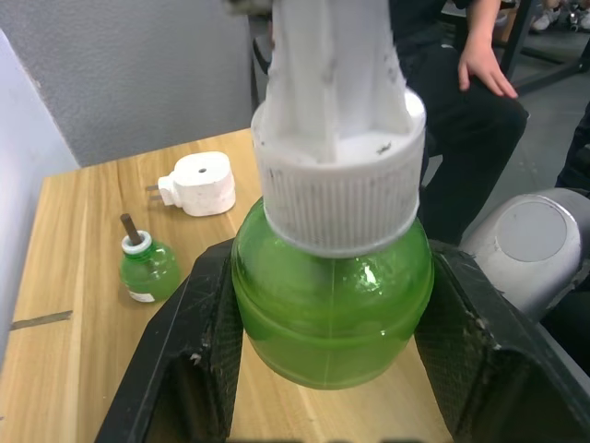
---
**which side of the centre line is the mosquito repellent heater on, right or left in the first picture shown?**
left

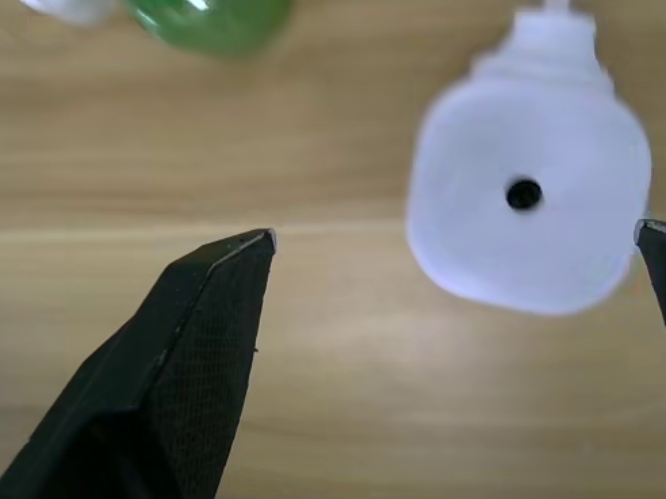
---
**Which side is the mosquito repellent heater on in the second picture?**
right

